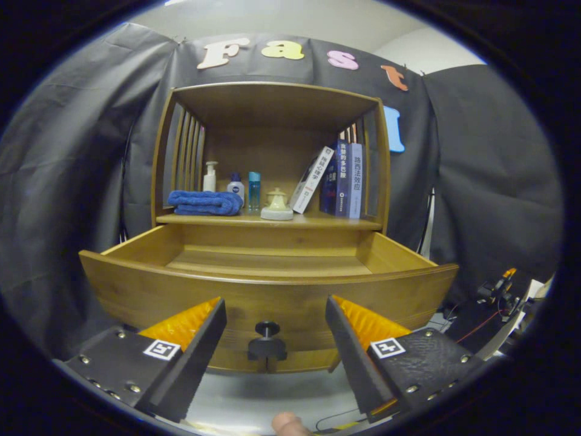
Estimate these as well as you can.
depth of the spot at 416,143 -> approx. 84.8 cm
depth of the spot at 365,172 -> approx. 53.2 cm
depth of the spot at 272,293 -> approx. 18.7 cm
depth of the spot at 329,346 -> approx. 21.0 cm
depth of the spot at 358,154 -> approx. 53.8 cm
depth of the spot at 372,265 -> approx. 43.8 cm
